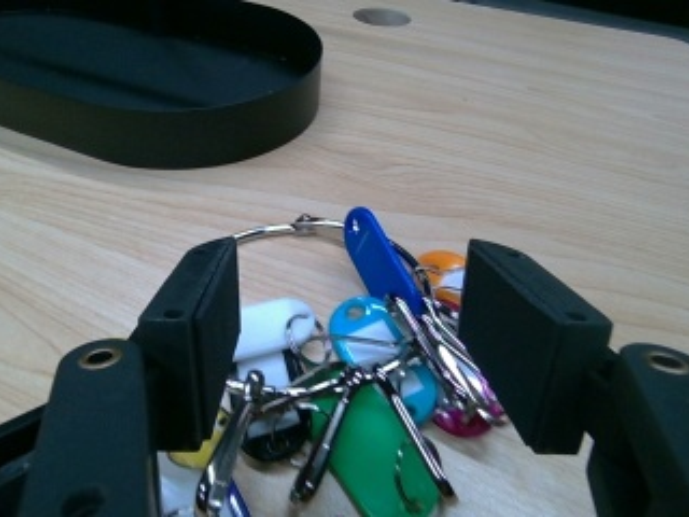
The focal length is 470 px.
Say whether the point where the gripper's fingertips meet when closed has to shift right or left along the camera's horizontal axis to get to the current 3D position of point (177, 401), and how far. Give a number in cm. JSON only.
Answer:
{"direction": "left", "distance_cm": 2.7}

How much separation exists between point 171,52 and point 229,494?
291mm

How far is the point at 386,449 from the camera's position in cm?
11.9

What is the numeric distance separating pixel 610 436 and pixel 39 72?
338mm

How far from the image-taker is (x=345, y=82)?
30.0cm

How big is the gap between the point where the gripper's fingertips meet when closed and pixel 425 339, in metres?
0.037

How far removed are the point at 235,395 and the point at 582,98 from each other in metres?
0.299

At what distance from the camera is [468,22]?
0.406m

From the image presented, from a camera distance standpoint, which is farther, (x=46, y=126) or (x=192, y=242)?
(x=46, y=126)

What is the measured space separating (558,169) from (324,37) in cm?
20.4

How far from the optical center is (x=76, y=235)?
17.7cm

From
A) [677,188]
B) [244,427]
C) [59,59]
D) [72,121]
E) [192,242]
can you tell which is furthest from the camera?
[59,59]

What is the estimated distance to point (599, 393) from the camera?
72 mm

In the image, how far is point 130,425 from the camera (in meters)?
0.053

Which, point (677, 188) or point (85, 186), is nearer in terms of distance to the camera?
point (85, 186)

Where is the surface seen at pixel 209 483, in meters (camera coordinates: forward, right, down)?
(0.102, -0.030, 0.050)

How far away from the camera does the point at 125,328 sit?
14.9 centimetres

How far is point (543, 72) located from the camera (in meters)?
0.341

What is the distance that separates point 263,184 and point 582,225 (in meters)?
0.144

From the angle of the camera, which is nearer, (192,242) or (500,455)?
(500,455)

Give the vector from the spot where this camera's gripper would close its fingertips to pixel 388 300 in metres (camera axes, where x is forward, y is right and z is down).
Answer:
(0.030, 0.012, 0.006)

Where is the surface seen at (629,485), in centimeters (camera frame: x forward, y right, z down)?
(6.5, 3.8, 3.0)

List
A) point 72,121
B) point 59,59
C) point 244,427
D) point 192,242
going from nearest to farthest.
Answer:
point 244,427 < point 192,242 < point 72,121 < point 59,59

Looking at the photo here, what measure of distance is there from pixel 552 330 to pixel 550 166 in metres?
0.197

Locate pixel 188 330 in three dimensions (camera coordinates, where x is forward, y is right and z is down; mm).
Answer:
(69, -23, 11)

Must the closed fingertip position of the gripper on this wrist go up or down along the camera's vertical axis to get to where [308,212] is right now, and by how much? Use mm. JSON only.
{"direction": "up", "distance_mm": 26}

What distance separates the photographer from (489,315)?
0.092 metres
